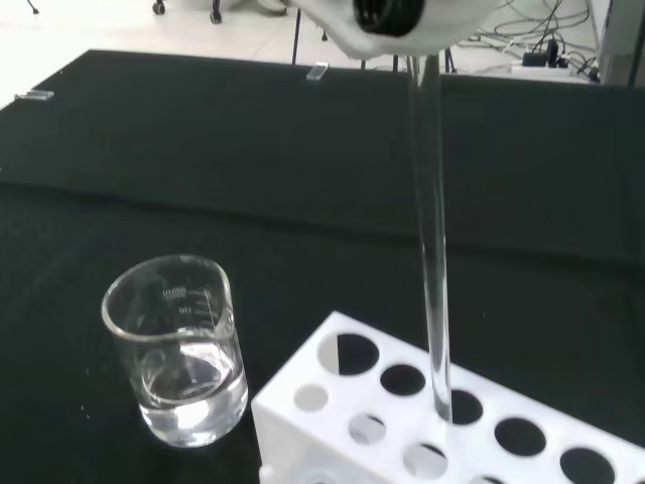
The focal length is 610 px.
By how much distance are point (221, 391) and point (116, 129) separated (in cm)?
43.1

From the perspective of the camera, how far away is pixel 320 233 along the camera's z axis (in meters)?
0.528

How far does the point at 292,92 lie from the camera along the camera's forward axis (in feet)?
2.453

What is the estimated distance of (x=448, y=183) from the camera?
0.581 metres

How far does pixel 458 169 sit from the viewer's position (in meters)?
0.596

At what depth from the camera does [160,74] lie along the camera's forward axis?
2.642 feet

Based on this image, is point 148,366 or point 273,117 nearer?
point 148,366

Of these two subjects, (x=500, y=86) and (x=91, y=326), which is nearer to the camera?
(x=91, y=326)

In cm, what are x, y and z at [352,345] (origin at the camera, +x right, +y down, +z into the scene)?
(1.4, 5.4, 32.3)

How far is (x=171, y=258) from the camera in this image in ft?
1.173

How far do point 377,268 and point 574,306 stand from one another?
0.481 ft

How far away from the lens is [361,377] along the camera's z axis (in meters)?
0.295

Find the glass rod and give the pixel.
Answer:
[432,253]

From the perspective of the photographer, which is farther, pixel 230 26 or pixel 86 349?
pixel 230 26

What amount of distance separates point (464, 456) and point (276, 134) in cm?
46.9

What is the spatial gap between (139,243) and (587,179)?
1.334 ft

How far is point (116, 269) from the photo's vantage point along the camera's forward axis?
1.645ft

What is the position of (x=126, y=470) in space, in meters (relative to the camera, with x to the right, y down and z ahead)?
(-0.115, 0.132, 0.360)
